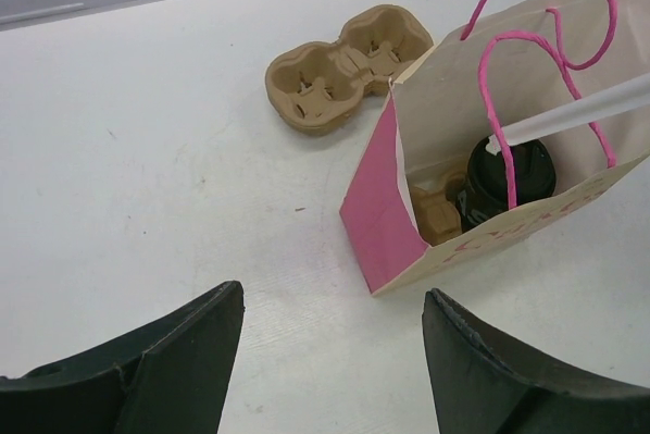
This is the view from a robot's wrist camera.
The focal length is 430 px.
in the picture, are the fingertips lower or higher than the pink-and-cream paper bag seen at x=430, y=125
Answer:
lower
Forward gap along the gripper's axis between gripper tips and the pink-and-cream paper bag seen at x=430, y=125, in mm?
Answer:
about 256 millimeters
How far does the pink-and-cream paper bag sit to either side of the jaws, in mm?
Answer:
right: 80 millimeters
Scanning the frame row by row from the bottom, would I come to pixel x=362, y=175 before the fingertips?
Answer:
no
